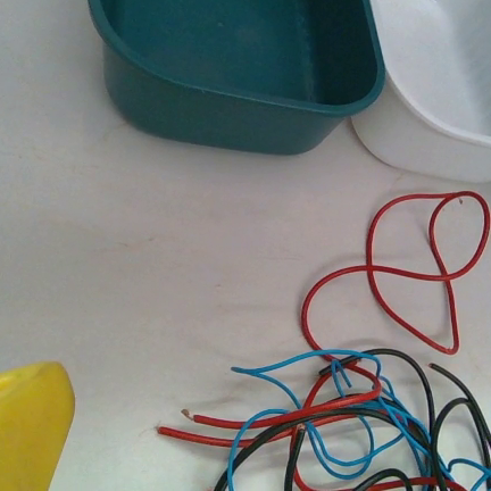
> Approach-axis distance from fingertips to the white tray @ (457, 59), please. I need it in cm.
Approximately 37.5 centimetres.
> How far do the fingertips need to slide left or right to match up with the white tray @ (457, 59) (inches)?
Right 6.2 inches.
